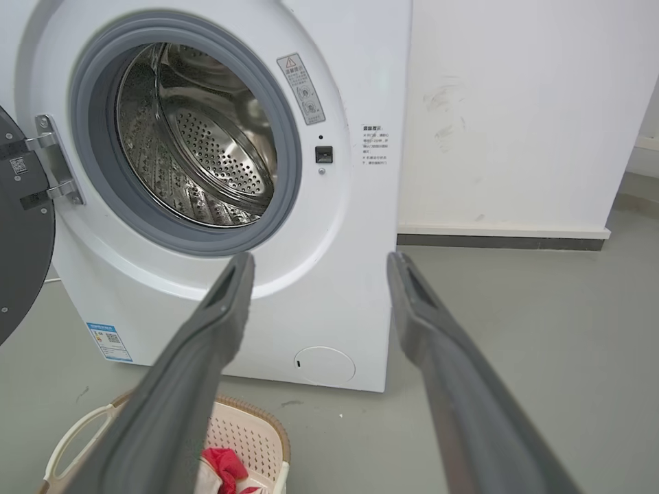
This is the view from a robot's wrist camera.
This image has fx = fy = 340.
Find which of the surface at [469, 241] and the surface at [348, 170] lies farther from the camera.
The surface at [469, 241]

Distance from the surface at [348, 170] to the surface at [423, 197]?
67.5cm

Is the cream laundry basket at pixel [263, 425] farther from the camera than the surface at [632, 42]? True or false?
False

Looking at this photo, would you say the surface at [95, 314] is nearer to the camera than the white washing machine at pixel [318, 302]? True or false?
False

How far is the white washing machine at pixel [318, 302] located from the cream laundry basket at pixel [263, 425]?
19.5cm

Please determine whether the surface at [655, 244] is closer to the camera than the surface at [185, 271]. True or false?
False

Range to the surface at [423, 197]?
105.5cm

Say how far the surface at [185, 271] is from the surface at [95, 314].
24.6cm

